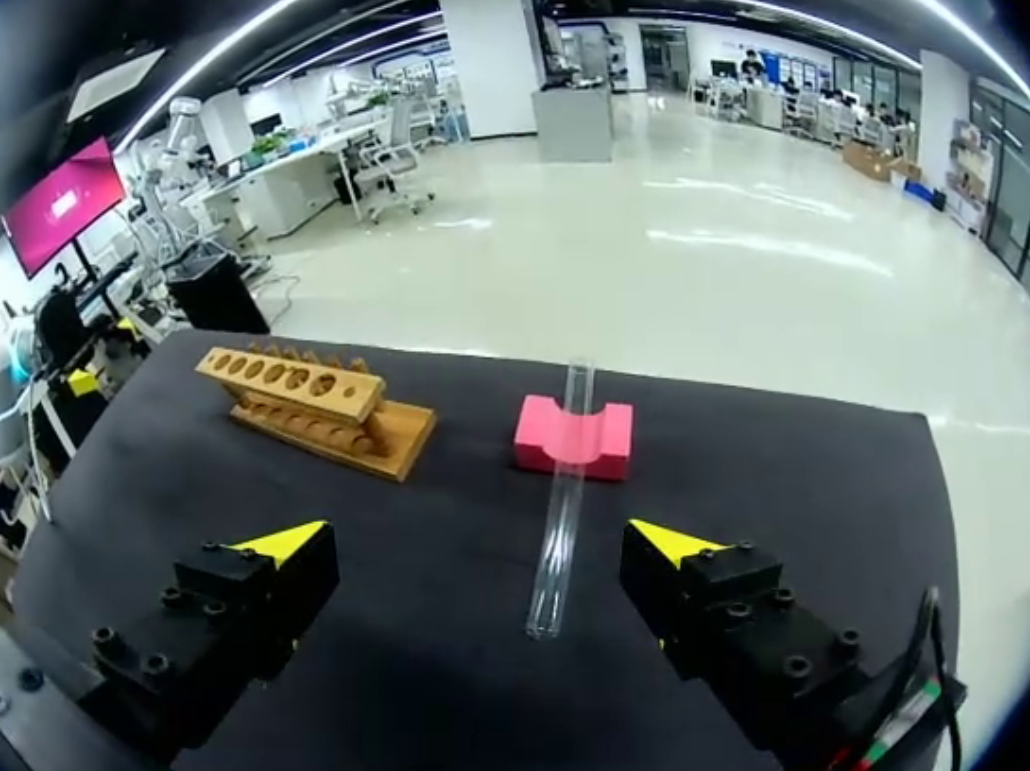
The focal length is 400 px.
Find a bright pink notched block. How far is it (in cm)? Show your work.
Pixel: (603, 448)
Endpoints: (517, 432), (630, 444)
Size in pixels = sqrt((630 - 517)^2 + (444 - 432)^2) = 114 px
Physical size: about 7.8 cm
Depth = focal length * physical size / size in pixels = 400 * 7.8 / 114 = 27.4 cm
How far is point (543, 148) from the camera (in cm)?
328.9
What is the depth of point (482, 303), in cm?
188.8
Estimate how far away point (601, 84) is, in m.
2.959
